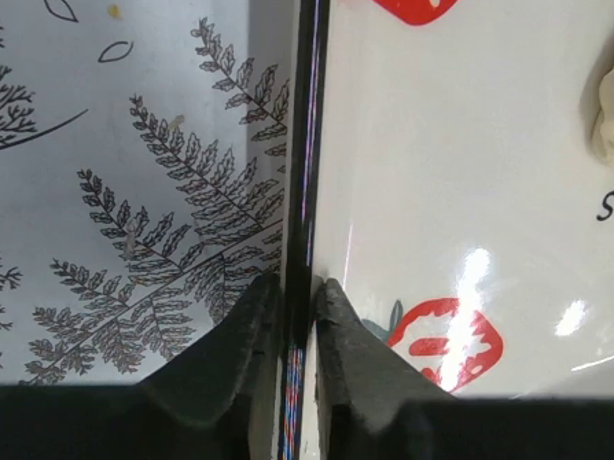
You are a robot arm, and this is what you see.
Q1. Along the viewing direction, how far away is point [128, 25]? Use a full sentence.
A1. The camera sees point [128, 25] at a depth of 4.2 inches.

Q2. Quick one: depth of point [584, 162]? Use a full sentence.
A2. Relative to the camera, point [584, 162] sits at a depth of 7.2 inches.

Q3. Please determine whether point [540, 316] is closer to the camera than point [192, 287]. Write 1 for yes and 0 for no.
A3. 0

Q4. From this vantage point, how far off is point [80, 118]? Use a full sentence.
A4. From where the picture was taken, point [80, 118] is about 4.4 inches away.

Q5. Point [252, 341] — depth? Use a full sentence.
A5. Point [252, 341] lies at roughly 3.9 inches from the camera.

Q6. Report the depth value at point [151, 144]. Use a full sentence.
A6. Point [151, 144] is at a depth of 4.7 inches.

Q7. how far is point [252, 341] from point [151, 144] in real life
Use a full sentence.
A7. The vector from point [151, 144] to point [252, 341] has a length of 1.8 inches.

